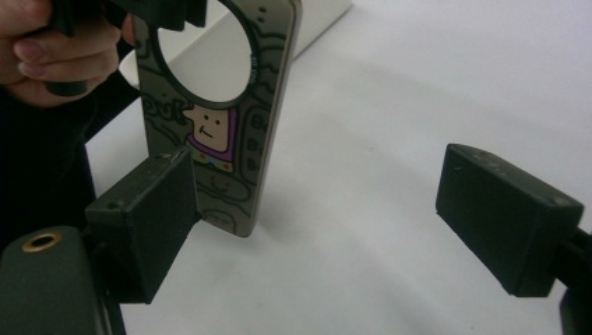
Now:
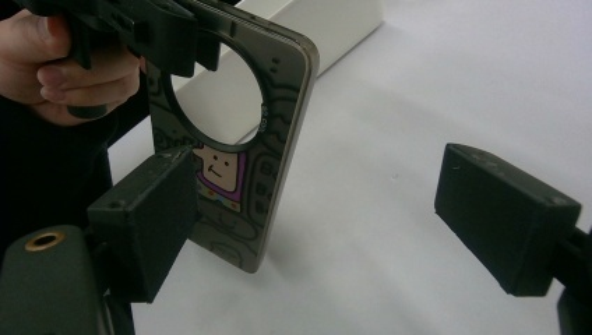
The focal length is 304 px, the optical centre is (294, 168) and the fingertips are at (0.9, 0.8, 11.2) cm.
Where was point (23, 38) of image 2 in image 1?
out of view
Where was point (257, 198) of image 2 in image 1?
[249, 155]
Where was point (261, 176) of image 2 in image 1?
[252, 130]
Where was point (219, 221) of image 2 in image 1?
[212, 185]
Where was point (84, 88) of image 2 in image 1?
[65, 62]
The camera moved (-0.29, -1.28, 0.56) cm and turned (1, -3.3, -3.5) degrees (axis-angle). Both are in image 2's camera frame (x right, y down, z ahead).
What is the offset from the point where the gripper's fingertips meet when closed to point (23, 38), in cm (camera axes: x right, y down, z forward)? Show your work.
Same point in image 1: out of view, so can't triangulate
Depth by eye ≈ 15.6 cm
Right of the camera ≈ -14.1 cm
Down from the camera ≈ -6.7 cm
From the fingertips = (right, down, depth) - fingertips = (-14.1, -6.7, 15.6) - (0.9, 0.8, 11.2) = (-15.0, -7.5, 4.4) cm
Is that point where the fingertips would close? no
